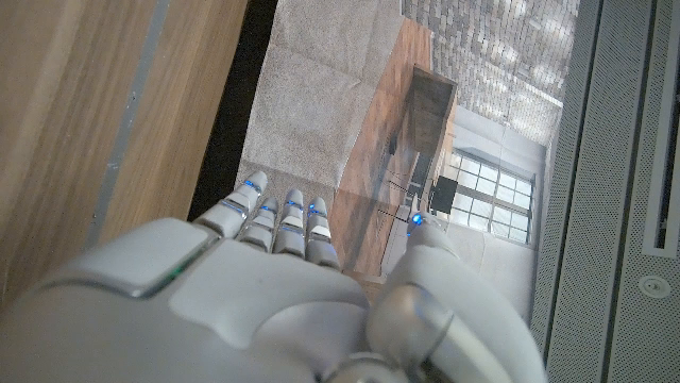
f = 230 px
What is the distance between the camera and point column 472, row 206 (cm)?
Approx. 57.6cm.
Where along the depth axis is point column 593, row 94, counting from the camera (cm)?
Approx. 112.8cm.
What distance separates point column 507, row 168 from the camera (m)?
Approx. 0.604m.
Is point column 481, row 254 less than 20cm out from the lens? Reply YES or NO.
NO.
